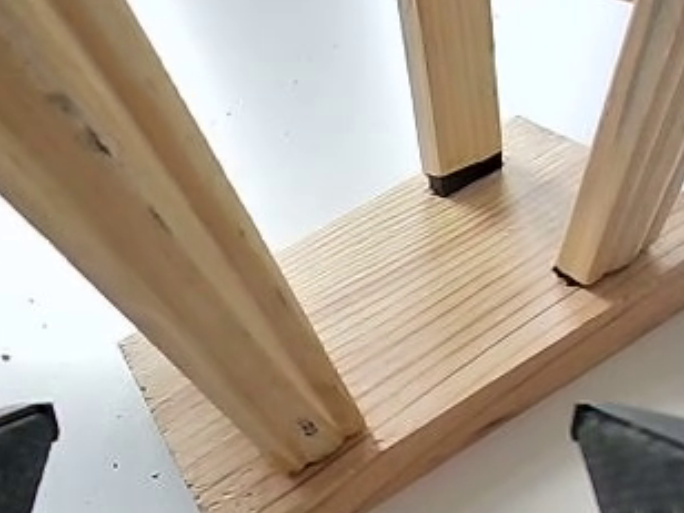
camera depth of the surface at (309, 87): 50.0 cm
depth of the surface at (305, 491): 21.8 cm
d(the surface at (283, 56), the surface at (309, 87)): 6.6 cm
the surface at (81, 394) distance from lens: 32.2 cm
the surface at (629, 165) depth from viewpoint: 21.9 cm
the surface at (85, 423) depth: 30.6 cm
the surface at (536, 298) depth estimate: 25.6 cm
